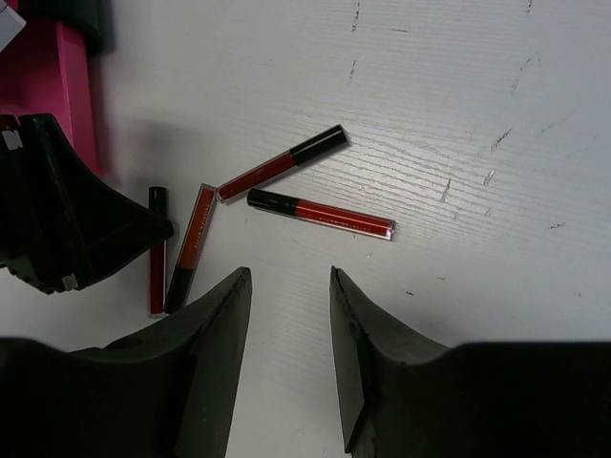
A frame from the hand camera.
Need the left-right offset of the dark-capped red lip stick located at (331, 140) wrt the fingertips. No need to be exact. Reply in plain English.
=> Estimate: 2 centimetres to the right.
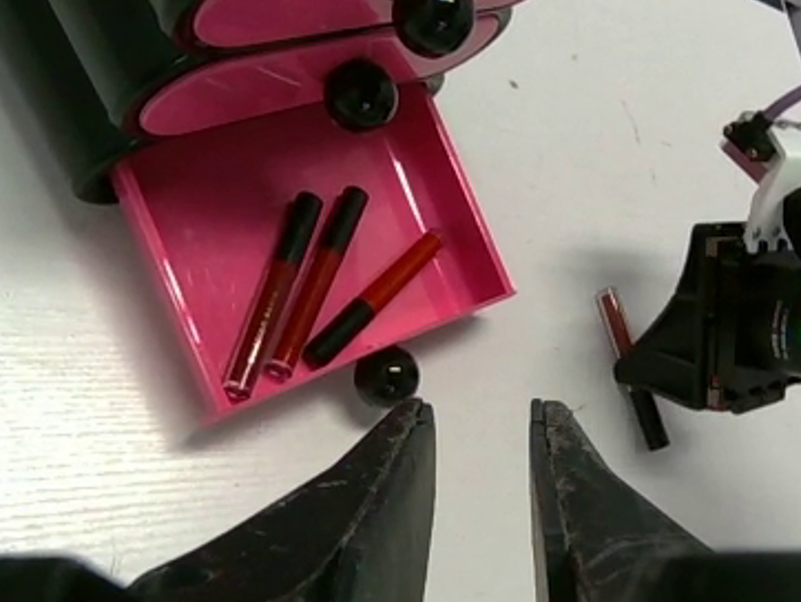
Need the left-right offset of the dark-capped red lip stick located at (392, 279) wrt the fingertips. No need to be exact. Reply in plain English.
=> Estimate: 6 centimetres to the left.
